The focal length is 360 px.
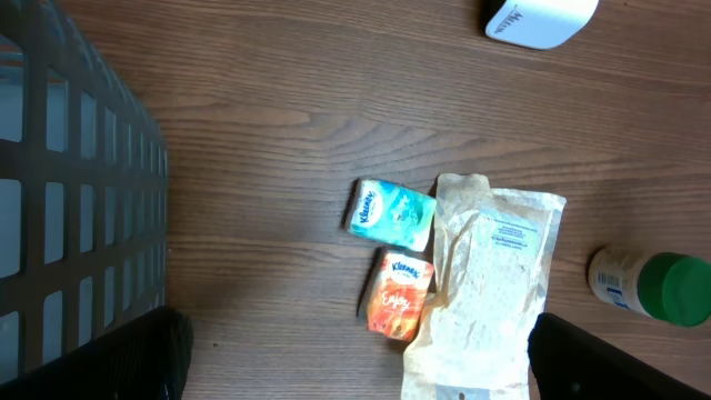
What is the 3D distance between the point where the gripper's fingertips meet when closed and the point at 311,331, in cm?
26.7

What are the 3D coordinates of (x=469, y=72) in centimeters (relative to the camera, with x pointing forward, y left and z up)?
(37.5, -11.6, 13.4)

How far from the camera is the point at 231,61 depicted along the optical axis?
0.327m

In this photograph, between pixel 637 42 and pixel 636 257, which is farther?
pixel 637 42

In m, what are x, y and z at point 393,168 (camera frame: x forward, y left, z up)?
(0.358, -0.036, 0.032)

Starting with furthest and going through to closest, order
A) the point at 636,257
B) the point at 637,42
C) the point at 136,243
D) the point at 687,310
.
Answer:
the point at 637,42 → the point at 636,257 → the point at 687,310 → the point at 136,243

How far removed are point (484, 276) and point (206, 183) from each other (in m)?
0.269

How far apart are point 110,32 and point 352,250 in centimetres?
28.6

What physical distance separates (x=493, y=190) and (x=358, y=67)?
0.184 metres

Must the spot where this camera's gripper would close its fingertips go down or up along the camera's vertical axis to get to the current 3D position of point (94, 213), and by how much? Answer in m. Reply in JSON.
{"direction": "up", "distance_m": 0.028}

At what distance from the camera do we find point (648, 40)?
0.421 m

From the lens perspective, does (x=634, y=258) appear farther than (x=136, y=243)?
Yes

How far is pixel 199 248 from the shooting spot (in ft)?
1.056

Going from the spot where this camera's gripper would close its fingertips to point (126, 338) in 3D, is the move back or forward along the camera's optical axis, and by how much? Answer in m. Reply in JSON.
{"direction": "back", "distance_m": 0.021}

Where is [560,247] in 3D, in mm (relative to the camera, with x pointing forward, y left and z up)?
(398, -225, -51)

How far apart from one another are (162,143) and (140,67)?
0.083m

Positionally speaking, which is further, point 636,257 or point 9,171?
point 636,257

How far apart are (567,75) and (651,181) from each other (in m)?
0.166

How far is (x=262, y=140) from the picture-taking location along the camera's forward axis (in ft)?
1.091

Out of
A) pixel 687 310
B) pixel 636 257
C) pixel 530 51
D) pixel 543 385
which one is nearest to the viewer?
pixel 543 385

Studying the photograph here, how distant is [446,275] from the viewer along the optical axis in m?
0.335

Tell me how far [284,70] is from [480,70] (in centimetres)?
20.2

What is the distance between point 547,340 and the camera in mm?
88

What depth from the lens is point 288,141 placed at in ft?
1.106

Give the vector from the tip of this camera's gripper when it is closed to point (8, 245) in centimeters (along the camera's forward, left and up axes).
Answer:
(0.1, 9.3, 2.2)

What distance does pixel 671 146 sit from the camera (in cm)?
42.9

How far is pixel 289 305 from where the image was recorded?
0.338m
